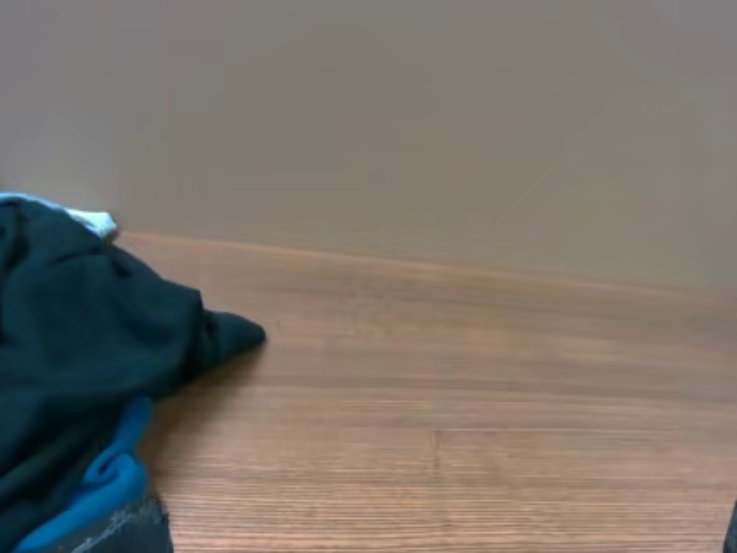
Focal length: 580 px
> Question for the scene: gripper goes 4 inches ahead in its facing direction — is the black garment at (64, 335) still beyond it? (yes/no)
Yes.
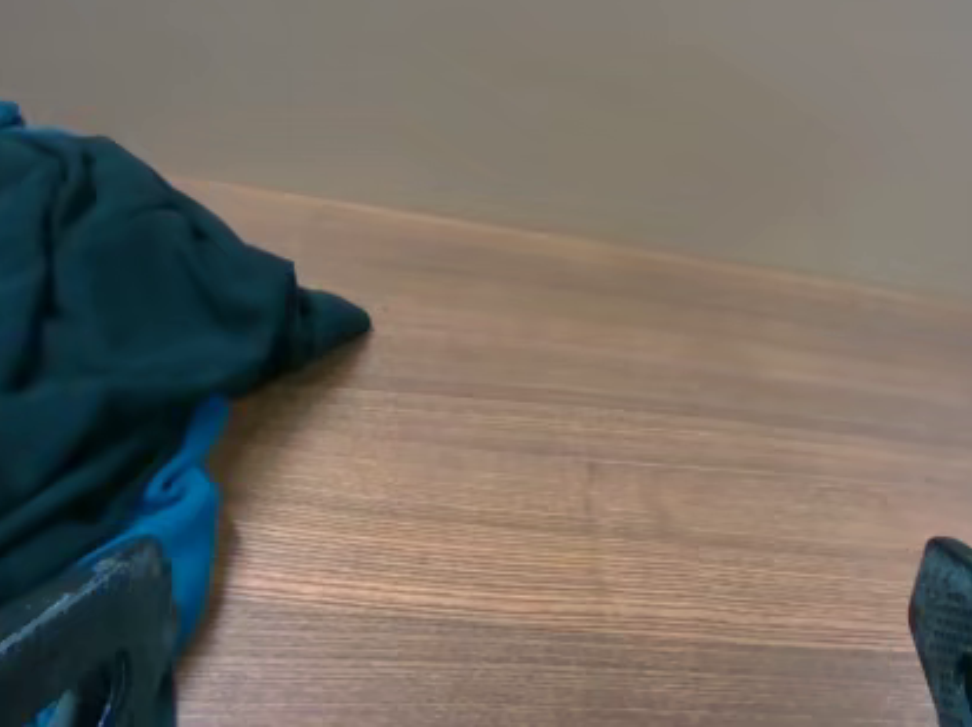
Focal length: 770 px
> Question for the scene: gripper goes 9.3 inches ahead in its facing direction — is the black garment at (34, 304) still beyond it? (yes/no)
No.
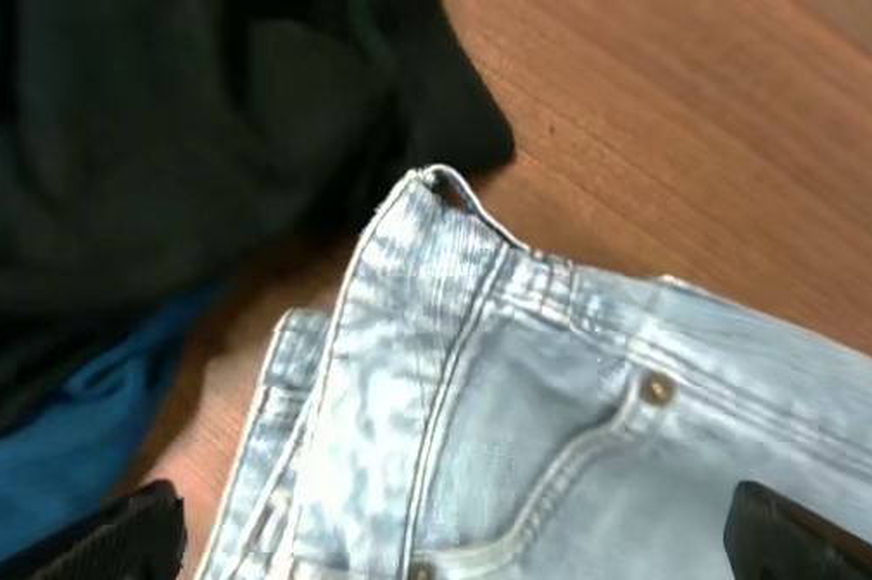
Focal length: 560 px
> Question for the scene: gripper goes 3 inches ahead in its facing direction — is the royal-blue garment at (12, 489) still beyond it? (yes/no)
No.
